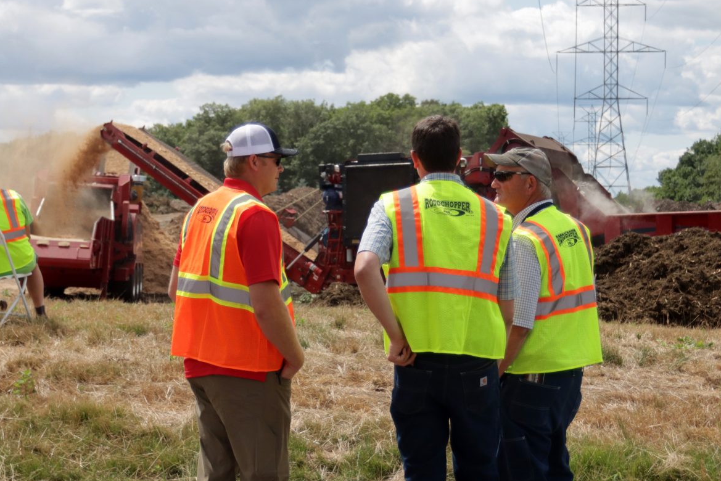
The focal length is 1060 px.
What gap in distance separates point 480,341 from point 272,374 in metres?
0.81

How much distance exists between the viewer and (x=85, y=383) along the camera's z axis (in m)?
8.24

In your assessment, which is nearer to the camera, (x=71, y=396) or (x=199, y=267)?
(x=199, y=267)

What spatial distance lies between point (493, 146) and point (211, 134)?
45.2 meters

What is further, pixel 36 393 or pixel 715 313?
pixel 715 313

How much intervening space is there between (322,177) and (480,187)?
101 inches

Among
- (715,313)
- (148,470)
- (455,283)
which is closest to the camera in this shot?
(455,283)

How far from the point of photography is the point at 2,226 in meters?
9.92

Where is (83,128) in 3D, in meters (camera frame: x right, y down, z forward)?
(-4.96, -2.00, 18.92)

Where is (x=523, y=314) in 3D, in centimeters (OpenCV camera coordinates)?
(64, 29, 420)

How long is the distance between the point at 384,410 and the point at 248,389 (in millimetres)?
3901

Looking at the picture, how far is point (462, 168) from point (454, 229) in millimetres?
12217

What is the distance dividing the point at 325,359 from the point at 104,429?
10.6 feet

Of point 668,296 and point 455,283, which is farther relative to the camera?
point 668,296

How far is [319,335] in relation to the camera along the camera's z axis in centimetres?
1091

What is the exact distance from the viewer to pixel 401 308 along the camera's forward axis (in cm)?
394

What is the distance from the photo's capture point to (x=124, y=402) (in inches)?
298

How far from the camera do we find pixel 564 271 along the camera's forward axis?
4431mm

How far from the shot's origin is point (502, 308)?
13.8ft

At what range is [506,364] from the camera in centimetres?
426

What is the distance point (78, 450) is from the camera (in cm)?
644

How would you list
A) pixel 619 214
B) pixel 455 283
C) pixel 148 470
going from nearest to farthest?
pixel 455 283 < pixel 148 470 < pixel 619 214

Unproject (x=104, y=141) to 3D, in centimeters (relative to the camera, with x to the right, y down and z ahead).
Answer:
(-452, -175, 1868)
